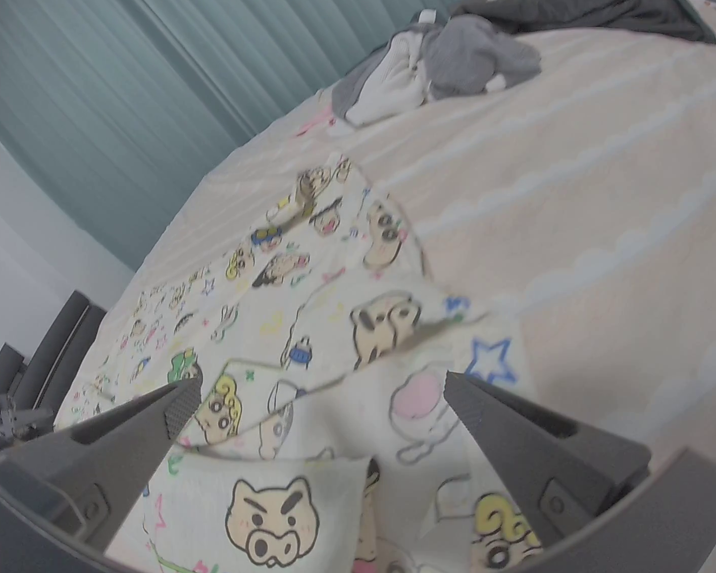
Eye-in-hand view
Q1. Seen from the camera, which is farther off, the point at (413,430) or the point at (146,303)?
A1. The point at (146,303) is the farther one.

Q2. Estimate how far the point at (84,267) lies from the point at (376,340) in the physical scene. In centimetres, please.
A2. My estimate is 245.0 centimetres.

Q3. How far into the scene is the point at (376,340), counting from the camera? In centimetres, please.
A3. About 12.7 centimetres from the camera.

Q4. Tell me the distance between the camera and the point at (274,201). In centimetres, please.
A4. Estimated at 37.3 centimetres.

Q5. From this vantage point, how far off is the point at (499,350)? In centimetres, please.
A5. 10.7 centimetres from the camera.

